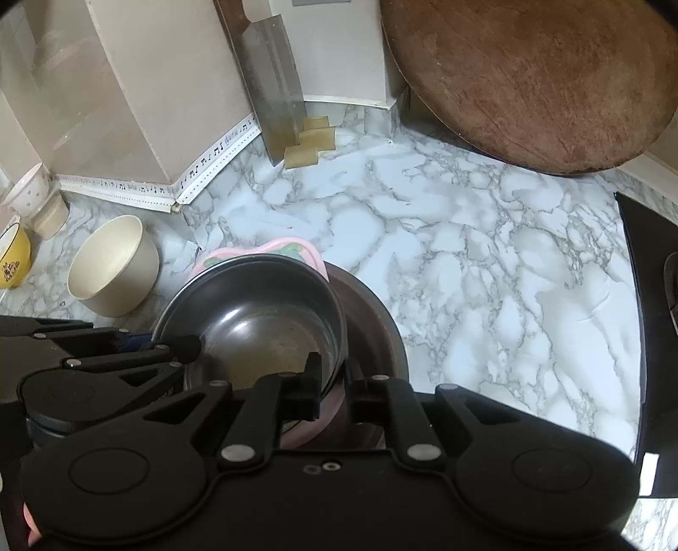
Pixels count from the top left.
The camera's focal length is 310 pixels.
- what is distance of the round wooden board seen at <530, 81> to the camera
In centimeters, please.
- Approx. 24.8cm.
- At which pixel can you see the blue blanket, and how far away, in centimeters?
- Not in view.
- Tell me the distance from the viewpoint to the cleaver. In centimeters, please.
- Approx. 33.9cm.
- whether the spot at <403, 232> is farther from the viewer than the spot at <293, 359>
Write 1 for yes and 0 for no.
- 1
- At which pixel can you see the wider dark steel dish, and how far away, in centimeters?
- <373, 322>, 18.7cm
